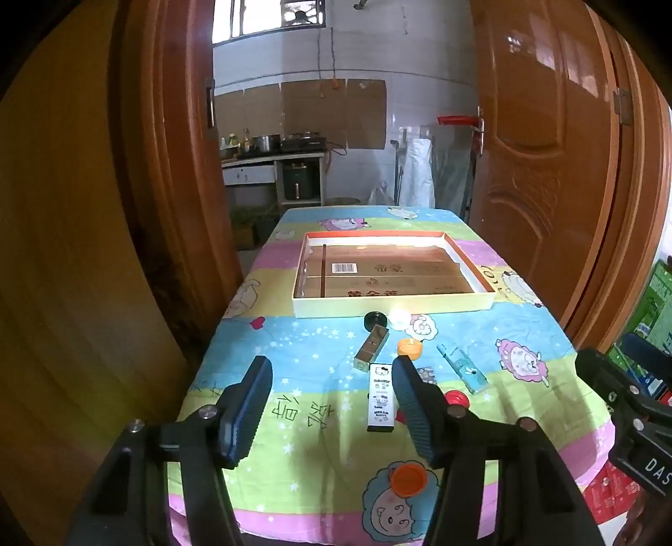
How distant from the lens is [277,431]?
0.706ft

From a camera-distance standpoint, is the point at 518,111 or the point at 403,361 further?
the point at 518,111

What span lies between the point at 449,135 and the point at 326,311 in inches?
84.72

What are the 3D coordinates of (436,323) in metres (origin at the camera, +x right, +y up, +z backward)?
(0.141, -0.041, -0.333)

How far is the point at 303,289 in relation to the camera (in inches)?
15.79

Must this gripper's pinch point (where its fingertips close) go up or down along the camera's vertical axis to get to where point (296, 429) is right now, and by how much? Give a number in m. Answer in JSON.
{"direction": "down", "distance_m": 0.093}

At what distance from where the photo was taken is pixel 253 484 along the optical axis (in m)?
0.169

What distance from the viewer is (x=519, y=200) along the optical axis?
712 mm

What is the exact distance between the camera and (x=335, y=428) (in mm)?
220

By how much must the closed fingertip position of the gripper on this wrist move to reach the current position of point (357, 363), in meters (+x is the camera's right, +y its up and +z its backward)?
(0.027, -0.042, -0.145)

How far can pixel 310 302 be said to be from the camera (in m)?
0.334

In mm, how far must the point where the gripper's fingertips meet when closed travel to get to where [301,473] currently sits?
133

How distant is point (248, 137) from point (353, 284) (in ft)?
7.170

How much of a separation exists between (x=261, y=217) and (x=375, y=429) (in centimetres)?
194.6

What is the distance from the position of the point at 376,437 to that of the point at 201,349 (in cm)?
24.7

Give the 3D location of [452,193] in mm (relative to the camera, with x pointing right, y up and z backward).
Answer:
(802, 667, -1507)

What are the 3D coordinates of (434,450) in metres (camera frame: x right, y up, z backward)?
(0.029, -0.046, -0.061)

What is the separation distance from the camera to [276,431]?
21.4 centimetres

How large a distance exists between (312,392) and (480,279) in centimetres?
31.6

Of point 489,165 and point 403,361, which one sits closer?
point 403,361

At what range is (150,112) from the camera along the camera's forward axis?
0.171 metres

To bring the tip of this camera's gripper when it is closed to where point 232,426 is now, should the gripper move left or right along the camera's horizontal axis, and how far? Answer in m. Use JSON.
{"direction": "left", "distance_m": 0.031}

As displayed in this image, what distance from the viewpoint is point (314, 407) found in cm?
23.9

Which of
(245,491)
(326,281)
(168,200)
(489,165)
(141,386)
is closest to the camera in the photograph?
(245,491)

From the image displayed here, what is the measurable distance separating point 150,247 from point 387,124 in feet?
7.311

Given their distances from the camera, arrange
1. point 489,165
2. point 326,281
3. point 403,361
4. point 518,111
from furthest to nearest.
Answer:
point 489,165 > point 518,111 > point 326,281 > point 403,361

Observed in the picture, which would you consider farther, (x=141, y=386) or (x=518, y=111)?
(x=518, y=111)
